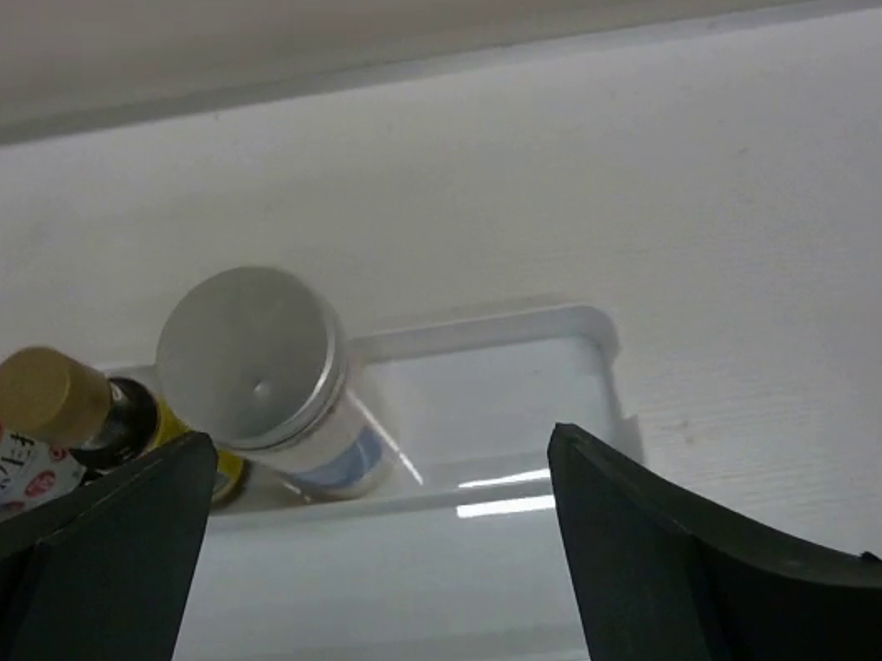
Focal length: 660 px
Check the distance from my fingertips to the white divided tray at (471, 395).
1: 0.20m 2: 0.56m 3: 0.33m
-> 1: 0.20m
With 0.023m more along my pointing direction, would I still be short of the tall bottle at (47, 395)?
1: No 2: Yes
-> 2: Yes
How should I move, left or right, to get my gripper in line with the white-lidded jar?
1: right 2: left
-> 2: left
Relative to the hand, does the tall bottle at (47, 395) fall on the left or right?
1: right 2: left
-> 2: left
